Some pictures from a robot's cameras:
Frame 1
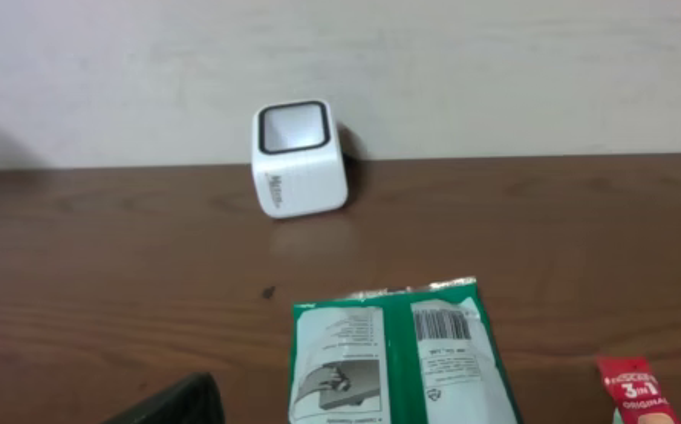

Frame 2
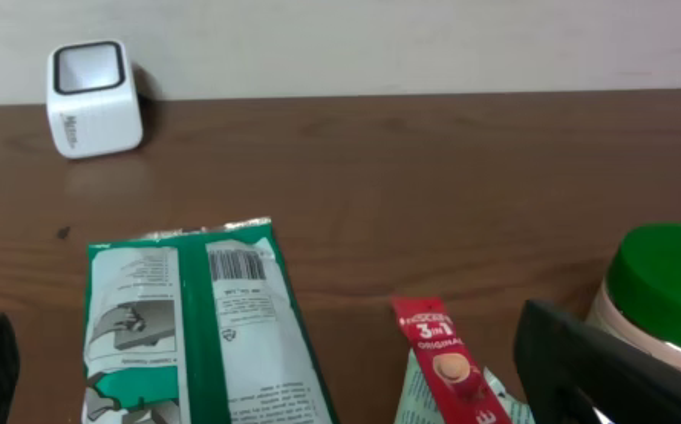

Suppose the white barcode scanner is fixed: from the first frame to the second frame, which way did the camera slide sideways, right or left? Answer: right
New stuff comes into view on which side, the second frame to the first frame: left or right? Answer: left
